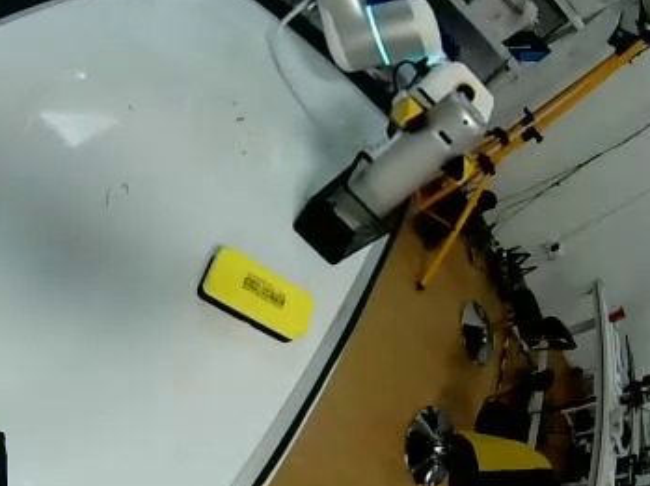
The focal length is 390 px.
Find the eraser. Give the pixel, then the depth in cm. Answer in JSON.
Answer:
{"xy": [256, 291], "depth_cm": 35.7}

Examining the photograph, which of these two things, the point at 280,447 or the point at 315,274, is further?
the point at 315,274

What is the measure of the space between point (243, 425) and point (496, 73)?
223.6 centimetres

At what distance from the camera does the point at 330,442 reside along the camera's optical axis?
4.147 feet

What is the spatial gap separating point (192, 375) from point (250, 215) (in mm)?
187

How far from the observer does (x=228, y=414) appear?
31.5cm

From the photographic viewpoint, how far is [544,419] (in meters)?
1.978

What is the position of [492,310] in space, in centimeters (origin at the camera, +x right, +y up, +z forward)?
(110.9, -40.3, 237.0)

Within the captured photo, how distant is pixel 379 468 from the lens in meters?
1.344

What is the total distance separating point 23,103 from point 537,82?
2371 mm

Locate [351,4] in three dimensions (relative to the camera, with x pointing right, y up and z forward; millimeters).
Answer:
(48, 289, 419)

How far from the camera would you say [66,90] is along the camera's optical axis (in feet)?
1.123

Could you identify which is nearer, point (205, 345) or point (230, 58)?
point (205, 345)

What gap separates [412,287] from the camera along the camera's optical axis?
6.184 feet

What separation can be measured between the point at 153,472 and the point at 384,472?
1366 mm

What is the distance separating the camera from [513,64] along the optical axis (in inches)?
61.14

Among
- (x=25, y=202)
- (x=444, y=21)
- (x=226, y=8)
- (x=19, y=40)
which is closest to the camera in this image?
(x=25, y=202)

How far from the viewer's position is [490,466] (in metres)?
0.079
